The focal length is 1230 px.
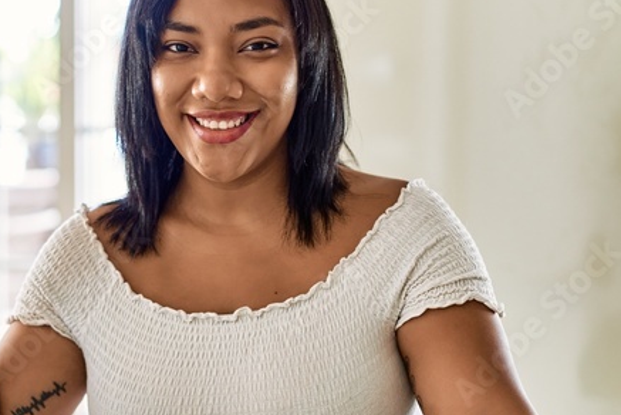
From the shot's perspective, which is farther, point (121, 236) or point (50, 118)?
point (50, 118)

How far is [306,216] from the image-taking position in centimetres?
159

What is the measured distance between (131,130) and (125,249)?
177 millimetres

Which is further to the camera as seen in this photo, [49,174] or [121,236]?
[49,174]

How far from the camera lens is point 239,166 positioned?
1582 mm

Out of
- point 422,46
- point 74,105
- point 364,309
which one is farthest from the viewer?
point 74,105

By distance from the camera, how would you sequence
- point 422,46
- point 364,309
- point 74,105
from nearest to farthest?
1. point 364,309
2. point 422,46
3. point 74,105

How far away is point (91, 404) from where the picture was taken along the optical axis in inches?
60.9

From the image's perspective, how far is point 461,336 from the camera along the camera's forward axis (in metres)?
1.43

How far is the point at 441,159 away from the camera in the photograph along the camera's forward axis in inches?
86.7

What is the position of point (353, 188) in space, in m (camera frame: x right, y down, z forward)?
(0.05, -0.02, 1.64)

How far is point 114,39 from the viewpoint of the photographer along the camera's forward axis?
9.61ft

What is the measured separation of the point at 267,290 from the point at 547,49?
818 mm

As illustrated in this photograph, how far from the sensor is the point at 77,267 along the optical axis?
160 centimetres

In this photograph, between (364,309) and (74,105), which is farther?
(74,105)

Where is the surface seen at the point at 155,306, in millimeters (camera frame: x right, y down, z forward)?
(-191, 122, 1511)

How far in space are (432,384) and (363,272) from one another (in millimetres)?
164

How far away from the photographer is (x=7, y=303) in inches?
125

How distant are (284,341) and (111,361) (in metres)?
0.23

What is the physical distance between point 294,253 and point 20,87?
1.71 metres

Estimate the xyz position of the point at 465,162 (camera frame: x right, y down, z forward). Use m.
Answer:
(0.27, -0.08, 2.18)

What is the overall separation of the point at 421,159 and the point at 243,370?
85 cm

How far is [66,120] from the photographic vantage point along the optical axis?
294 cm
